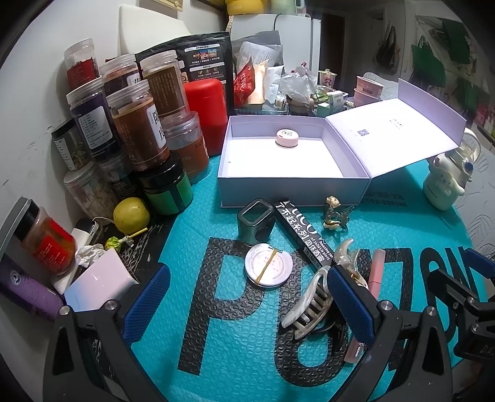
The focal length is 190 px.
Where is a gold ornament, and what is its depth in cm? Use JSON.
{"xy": [334, 213], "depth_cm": 22.8}
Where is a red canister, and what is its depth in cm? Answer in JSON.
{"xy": [206, 111], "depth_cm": 31.1}
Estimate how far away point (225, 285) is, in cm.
20.5
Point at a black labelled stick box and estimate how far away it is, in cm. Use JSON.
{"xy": [305, 237], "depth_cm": 22.3}
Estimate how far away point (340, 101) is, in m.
0.46
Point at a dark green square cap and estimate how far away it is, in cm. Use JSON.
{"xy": [255, 220], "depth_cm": 21.2}
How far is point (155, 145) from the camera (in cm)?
22.0
